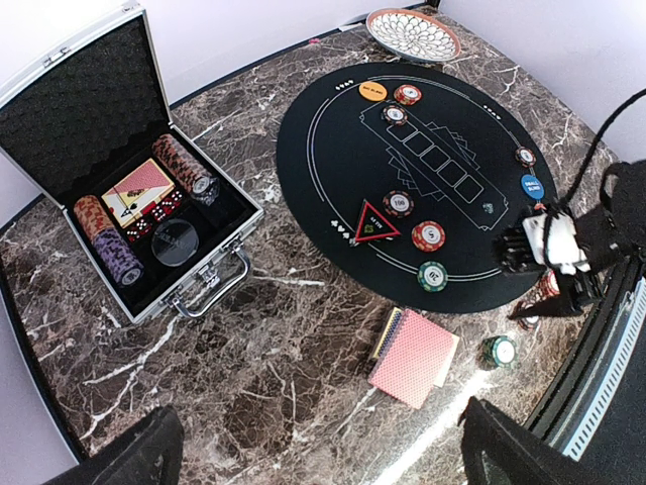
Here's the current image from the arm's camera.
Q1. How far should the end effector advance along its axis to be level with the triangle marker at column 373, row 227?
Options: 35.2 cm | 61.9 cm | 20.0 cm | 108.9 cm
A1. 35.2 cm

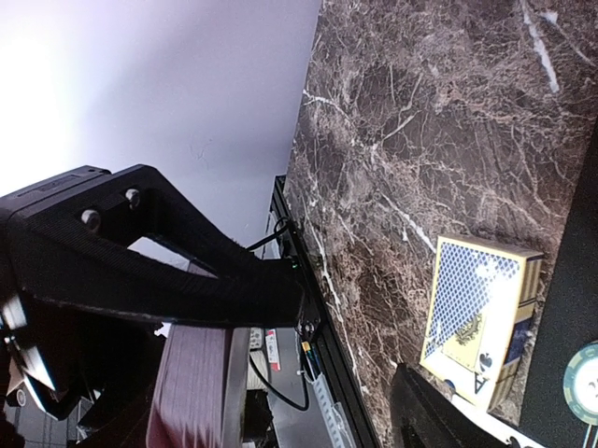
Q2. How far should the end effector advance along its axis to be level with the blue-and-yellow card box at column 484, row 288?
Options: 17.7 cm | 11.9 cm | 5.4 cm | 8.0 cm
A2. 5.4 cm

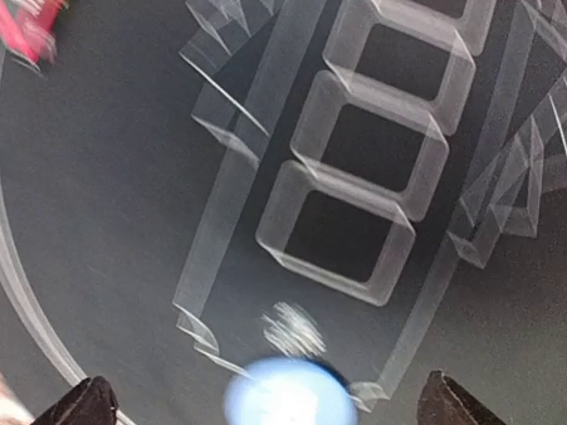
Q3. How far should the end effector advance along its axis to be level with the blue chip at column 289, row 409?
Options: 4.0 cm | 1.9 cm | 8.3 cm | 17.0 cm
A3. 4.0 cm

